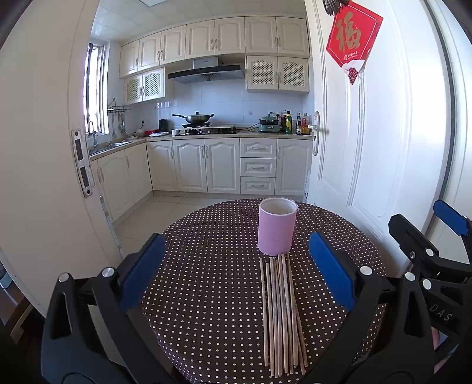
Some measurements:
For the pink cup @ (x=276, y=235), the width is 2.8 inches.
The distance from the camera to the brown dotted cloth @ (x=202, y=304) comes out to 9.8 inches.
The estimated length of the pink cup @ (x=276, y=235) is 4.9 inches.
